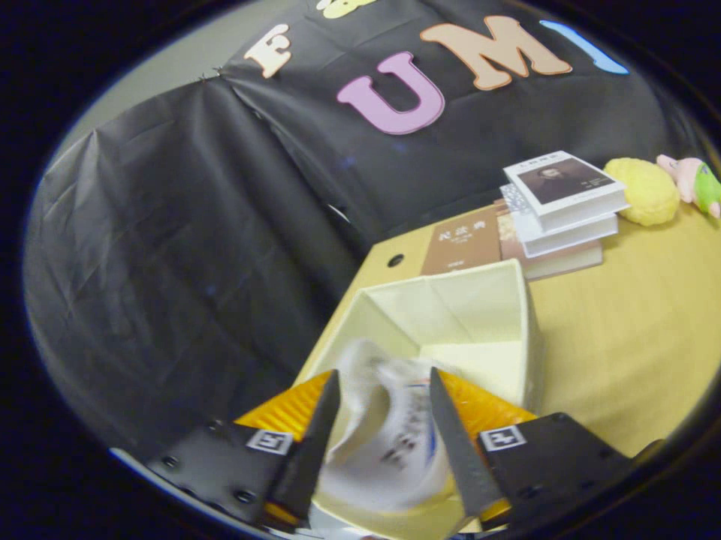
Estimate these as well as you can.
the brown book near column 463, row 240 vs pixel column 402, row 100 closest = brown book near column 463, row 240
sensor-to-open cream storage box near column 496, row 300 distance (cm) = 21.6
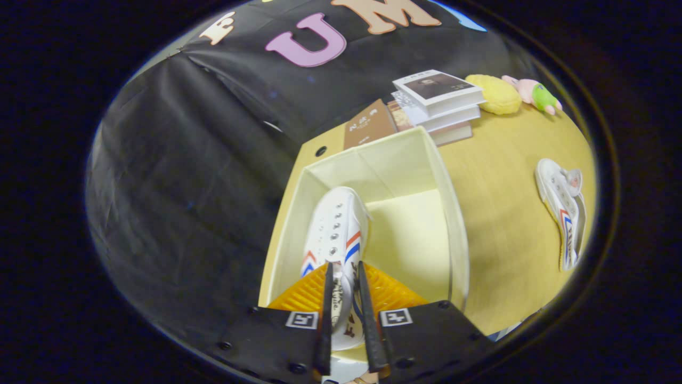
pixel column 339, row 75 vs the white shoe near column 335, row 229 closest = white shoe near column 335, row 229
sensor-to-pixel column 415, row 313 distance (cm) = 6.2
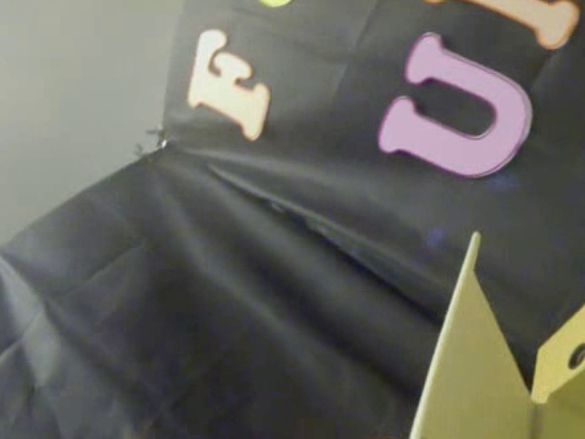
pixel column 125, row 413 vs pixel column 376, row 92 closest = pixel column 125, row 413
sensor-to-pixel column 394, row 348 distance (cm) = 94.5
